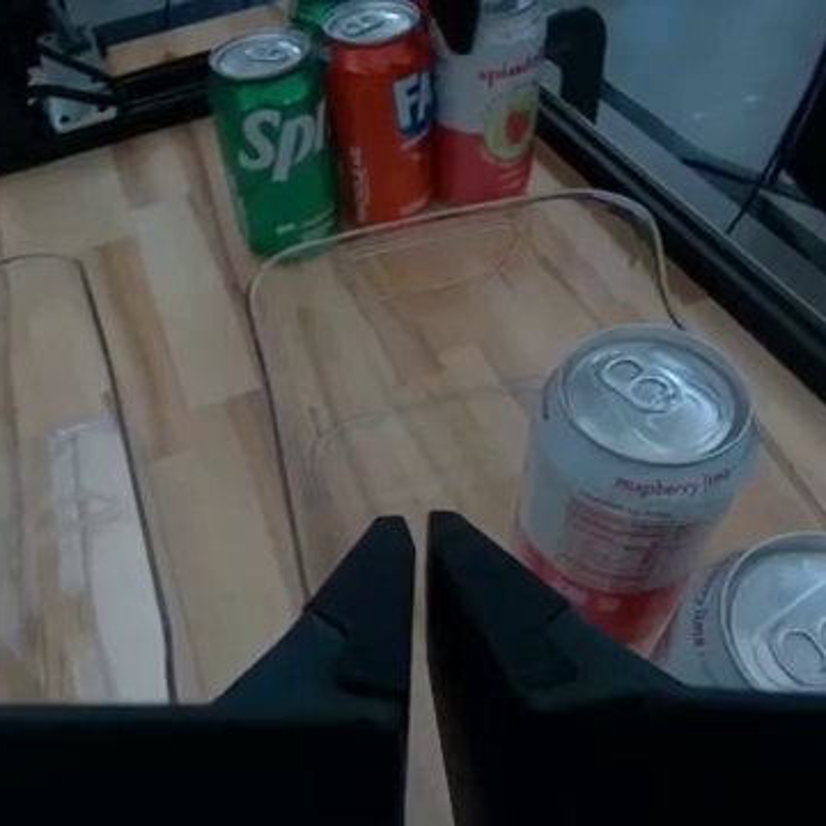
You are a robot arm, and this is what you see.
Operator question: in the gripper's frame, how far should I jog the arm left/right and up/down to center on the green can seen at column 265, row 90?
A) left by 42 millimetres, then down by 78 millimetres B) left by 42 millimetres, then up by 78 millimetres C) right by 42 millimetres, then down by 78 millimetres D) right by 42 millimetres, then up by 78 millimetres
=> B) left by 42 millimetres, then up by 78 millimetres
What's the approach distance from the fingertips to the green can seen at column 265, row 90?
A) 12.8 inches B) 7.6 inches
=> A) 12.8 inches
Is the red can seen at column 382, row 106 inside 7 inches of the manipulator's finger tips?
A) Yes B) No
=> B) No
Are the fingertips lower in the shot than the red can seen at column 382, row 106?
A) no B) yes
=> B) yes
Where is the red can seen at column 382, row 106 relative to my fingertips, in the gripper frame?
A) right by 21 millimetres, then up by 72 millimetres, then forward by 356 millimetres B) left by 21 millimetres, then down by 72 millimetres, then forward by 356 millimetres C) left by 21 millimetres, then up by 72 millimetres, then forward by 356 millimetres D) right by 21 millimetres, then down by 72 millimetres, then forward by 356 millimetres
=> A) right by 21 millimetres, then up by 72 millimetres, then forward by 356 millimetres
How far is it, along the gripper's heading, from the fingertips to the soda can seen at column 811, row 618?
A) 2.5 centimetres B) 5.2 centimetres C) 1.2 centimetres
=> B) 5.2 centimetres
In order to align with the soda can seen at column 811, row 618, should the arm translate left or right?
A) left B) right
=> B) right
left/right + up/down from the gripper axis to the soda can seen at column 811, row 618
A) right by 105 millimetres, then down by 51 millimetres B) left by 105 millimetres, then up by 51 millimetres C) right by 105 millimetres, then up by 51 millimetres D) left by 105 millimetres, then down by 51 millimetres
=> A) right by 105 millimetres, then down by 51 millimetres
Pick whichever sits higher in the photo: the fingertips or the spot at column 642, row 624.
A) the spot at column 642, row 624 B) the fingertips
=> B) the fingertips
